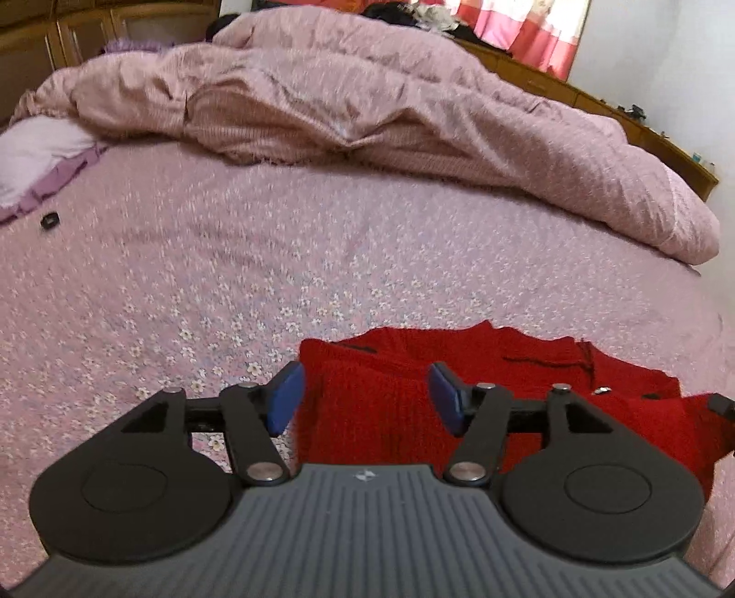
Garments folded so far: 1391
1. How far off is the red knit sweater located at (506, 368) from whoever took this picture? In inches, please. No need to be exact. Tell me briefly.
Roughly 12 inches from the viewpoint.
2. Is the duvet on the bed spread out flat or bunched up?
The duvet is bunched up along the far side of the bed.
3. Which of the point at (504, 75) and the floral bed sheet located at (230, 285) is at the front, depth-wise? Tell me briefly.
Should be the floral bed sheet located at (230, 285).
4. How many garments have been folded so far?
So far, 1391 garments have been folded.
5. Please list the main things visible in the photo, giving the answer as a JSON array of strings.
["bed with a floral sheet", "pink duvet", "red garment", "pillow", "curtain", "wooden headboard or cabinet", "gripper"]
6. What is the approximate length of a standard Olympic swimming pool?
50 metres
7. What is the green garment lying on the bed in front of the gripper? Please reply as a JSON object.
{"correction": "The garment lying on the bed in front of the gripper is red, not green."}
